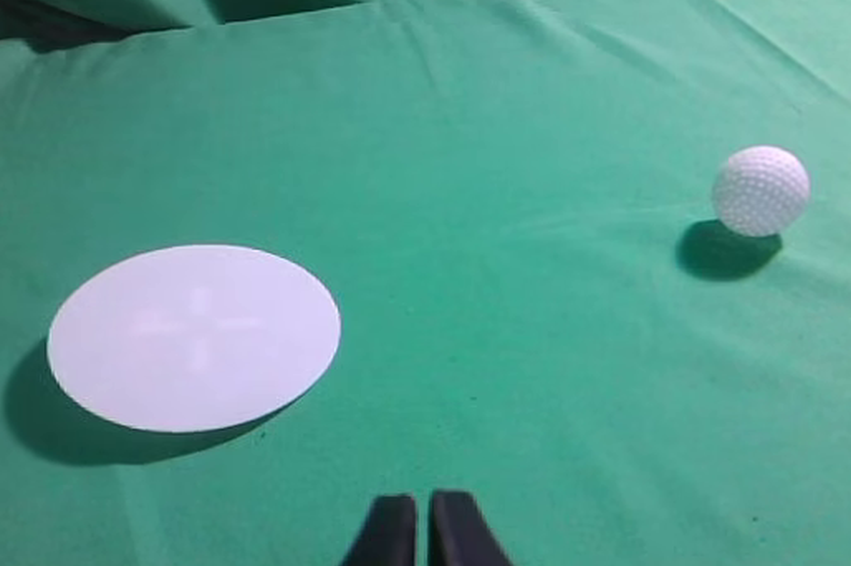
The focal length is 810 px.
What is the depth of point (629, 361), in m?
0.319
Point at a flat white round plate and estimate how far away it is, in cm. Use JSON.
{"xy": [194, 336], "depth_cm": 34.0}
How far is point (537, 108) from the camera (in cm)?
49.2
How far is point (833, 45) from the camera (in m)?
0.527
